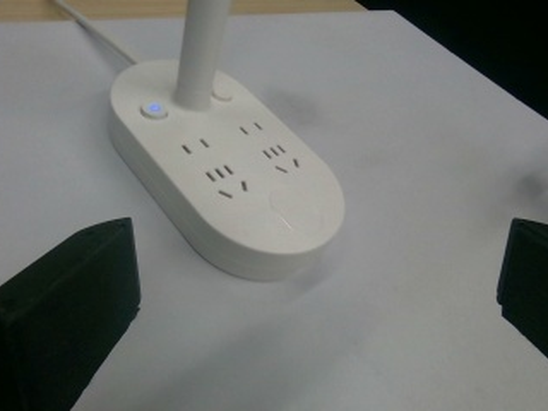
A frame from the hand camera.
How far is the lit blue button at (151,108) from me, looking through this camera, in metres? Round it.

0.23

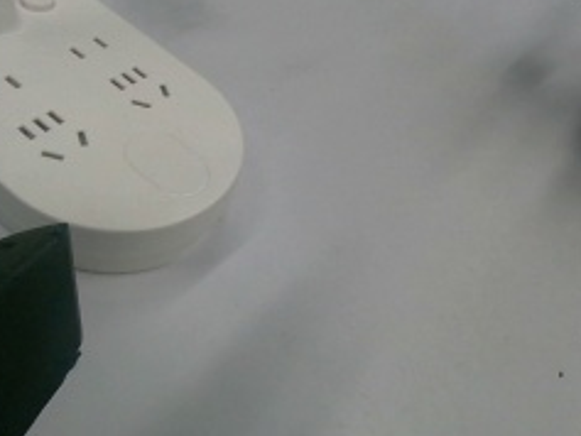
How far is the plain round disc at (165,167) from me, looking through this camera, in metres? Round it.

0.20

